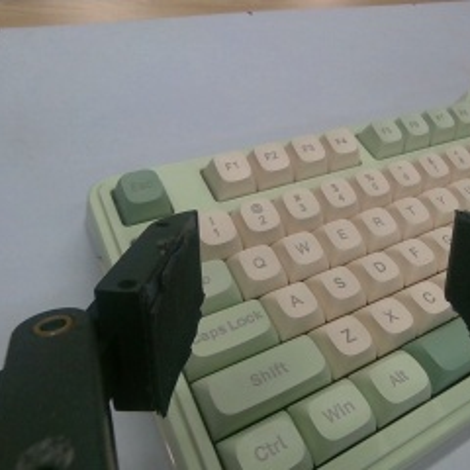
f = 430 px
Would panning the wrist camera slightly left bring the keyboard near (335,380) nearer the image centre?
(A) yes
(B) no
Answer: B
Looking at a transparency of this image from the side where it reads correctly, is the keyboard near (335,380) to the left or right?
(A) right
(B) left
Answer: A
